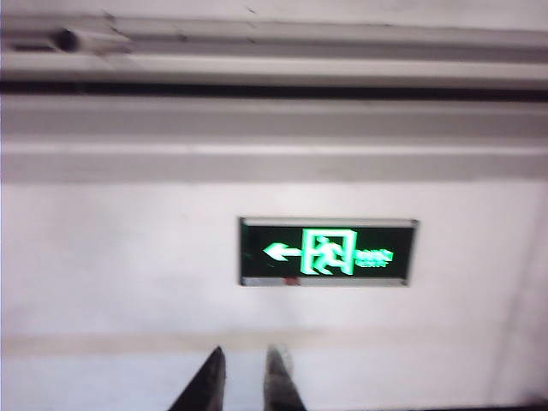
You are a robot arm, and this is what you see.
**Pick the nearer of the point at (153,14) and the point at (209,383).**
the point at (209,383)

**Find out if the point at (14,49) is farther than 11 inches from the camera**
yes

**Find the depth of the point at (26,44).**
14.5 inches

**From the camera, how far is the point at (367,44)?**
15.3 inches

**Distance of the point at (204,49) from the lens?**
15.0 inches

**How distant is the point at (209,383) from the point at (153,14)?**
14.7 inches

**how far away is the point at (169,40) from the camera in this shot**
14.8 inches

